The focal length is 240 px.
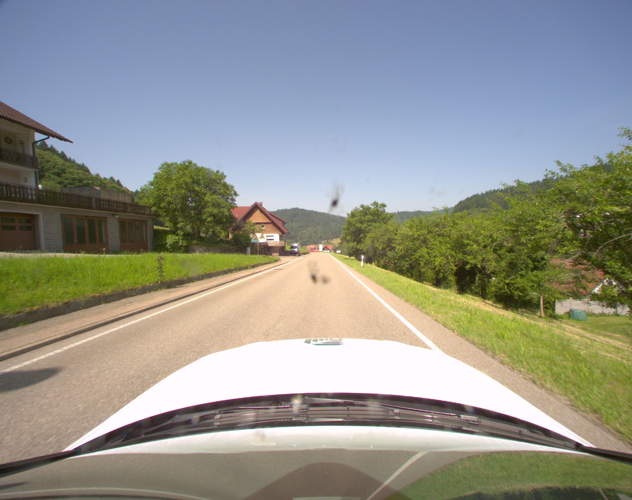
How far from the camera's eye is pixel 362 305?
6388 mm

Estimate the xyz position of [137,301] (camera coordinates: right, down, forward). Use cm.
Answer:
(-557, 157, 718)

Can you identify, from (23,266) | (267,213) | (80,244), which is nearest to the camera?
(23,266)

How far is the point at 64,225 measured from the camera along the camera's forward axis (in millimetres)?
18995

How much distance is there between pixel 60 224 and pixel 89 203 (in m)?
2.56

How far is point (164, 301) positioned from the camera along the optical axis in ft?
23.1

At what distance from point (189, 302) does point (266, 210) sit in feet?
159

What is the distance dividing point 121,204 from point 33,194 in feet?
23.4

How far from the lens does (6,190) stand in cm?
1721

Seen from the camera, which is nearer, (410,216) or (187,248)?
(410,216)

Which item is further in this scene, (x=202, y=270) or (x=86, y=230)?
(x=86, y=230)

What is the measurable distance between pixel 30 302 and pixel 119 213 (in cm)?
2394

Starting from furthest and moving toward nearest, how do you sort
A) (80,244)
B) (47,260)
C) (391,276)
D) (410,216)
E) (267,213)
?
(267,213) → (80,244) → (410,216) → (391,276) → (47,260)

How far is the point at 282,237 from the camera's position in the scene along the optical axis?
6345cm

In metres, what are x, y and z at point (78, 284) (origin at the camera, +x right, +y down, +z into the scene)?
(-6.65, 0.98, 6.51)

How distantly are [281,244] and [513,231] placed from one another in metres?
47.1

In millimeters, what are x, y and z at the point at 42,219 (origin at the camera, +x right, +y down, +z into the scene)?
(-20496, -2097, 17429)

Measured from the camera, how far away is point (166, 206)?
27422 mm

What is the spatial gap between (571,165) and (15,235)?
98.4 feet

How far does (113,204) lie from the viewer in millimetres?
22507

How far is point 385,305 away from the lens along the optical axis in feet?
21.0

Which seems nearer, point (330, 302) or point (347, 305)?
point (347, 305)

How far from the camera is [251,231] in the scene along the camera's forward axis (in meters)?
43.0
